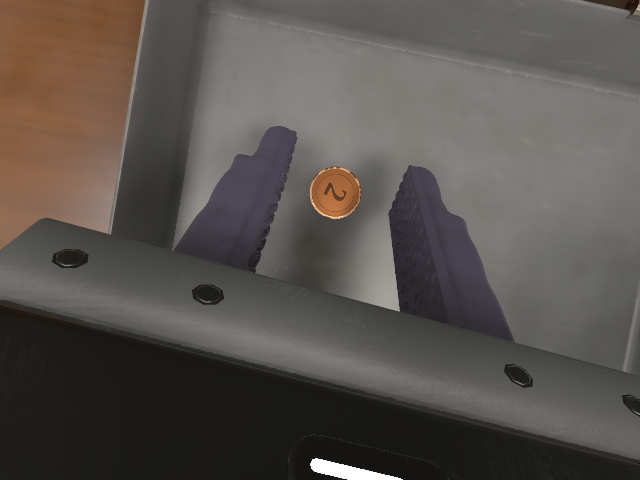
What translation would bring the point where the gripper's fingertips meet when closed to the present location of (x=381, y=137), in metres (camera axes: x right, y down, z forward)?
(0.019, -0.022, 0.033)

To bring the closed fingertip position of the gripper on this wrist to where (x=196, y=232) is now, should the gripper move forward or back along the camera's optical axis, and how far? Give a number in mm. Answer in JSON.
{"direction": "back", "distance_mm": 83}

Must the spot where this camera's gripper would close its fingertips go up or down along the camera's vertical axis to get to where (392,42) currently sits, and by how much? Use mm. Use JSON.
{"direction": "up", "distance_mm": 66}

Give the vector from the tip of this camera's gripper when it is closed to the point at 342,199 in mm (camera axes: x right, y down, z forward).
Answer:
(1, 7, 31)

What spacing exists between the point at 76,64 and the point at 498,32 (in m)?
0.19

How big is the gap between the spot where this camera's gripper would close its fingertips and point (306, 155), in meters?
0.04

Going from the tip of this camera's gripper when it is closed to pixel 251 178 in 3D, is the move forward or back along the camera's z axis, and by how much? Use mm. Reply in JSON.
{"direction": "back", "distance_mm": 54}

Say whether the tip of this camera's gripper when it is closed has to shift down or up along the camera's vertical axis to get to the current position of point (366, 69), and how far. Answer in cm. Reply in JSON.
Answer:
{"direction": "up", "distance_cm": 5.4}

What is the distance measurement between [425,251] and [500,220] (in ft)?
0.36

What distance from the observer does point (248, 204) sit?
11.7cm

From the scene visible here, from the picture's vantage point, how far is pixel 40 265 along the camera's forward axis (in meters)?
0.07

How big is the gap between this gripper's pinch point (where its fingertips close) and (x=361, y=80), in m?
0.06

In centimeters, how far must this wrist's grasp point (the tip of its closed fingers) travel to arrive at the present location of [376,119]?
4.8

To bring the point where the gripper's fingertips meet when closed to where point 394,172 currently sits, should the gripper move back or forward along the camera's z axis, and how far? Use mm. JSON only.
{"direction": "forward", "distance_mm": 34}

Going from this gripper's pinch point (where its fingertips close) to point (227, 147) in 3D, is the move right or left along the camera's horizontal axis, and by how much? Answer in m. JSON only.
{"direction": "left", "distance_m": 0.053}

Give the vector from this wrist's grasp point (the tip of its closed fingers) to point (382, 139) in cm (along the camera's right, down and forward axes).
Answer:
(2.0, -2.2, 3.3)

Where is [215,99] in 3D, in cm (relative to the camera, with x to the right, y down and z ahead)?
(-4.8, -6.5, 21.1)

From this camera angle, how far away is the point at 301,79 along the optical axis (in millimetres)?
213

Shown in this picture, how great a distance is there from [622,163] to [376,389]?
0.728ft

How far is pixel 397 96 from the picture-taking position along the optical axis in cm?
21.6
